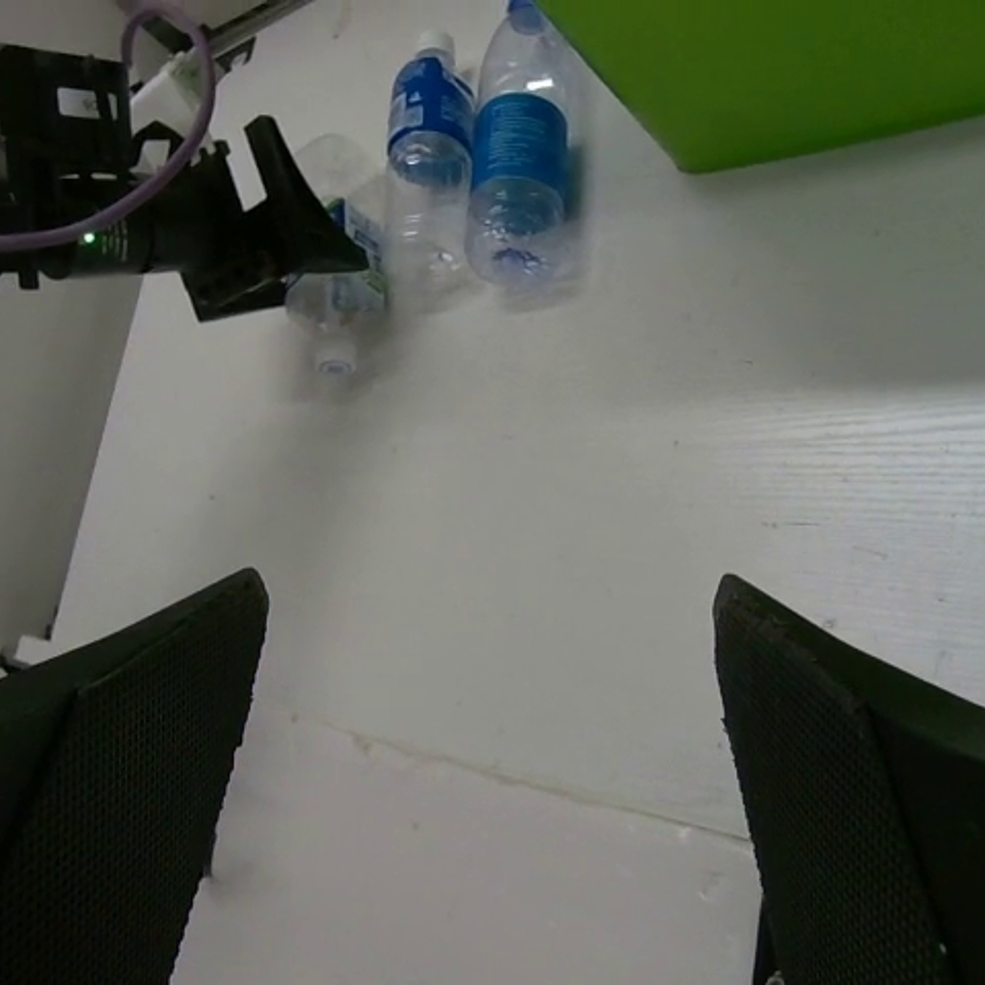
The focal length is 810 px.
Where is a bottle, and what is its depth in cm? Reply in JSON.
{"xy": [518, 241], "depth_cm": 51.3}
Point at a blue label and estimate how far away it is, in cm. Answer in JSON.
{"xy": [518, 128], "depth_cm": 51.2}
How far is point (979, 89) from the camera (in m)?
0.38
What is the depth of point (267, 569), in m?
0.64
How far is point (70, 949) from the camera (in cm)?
8.6
